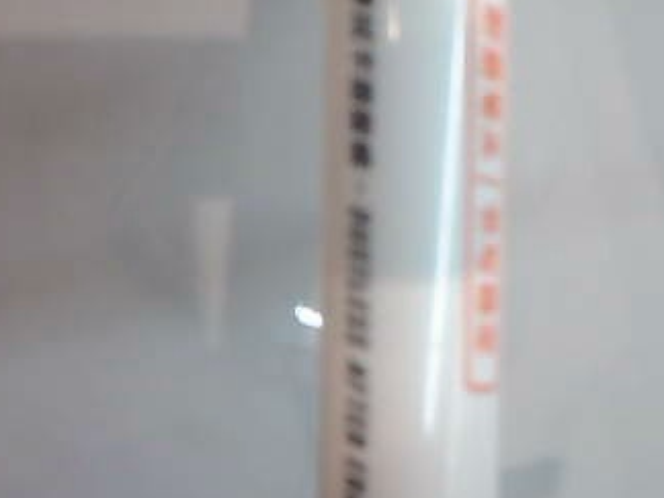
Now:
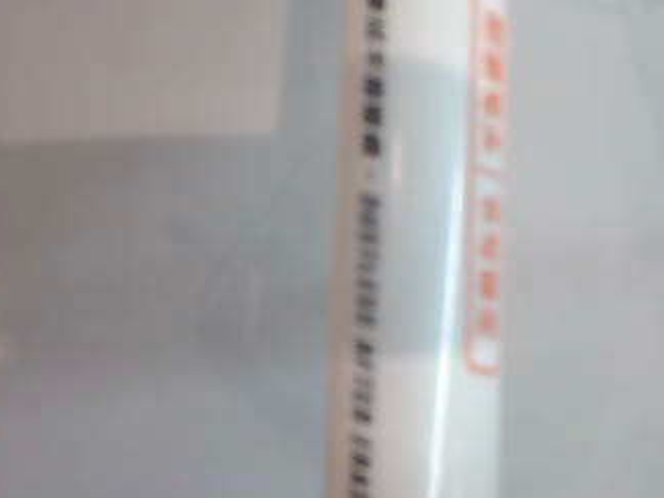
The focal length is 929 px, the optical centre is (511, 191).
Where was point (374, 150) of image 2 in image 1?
moved
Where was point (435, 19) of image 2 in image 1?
moved
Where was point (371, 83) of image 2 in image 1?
moved
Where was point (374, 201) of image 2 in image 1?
moved
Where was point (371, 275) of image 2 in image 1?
moved
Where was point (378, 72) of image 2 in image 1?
moved
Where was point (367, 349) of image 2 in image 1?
moved
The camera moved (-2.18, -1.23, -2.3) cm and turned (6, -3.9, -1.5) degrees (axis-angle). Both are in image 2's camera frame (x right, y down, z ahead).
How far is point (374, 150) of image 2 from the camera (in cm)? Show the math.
In image 1: it moved, so can't triangulate
Depth by eye: about 7.9 cm
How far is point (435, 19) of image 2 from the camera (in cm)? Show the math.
In image 1: it moved, so can't triangulate
Depth by eye: about 8.0 cm
